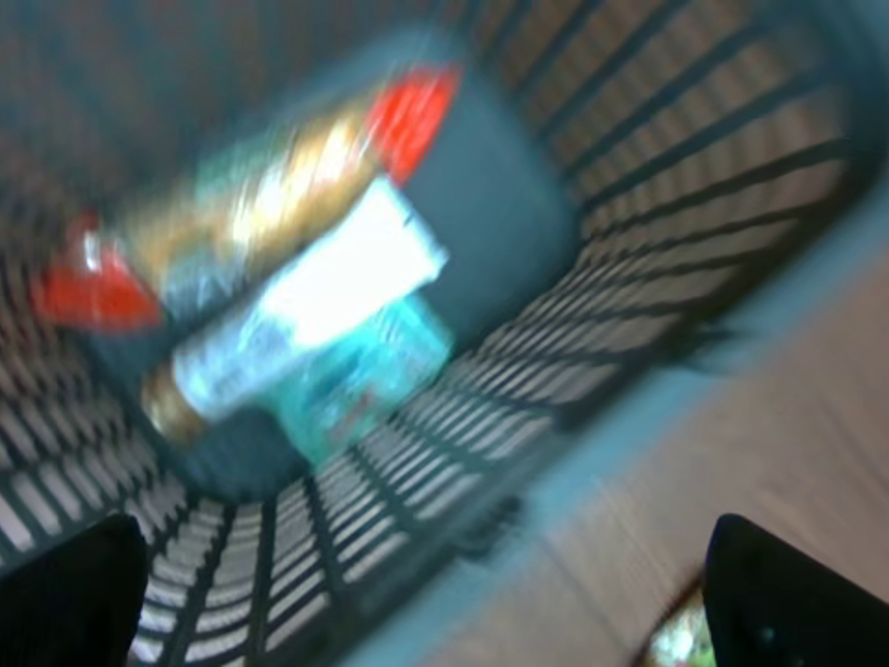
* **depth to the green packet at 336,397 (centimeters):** 41
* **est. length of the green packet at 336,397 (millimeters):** 130
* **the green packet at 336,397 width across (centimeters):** 6
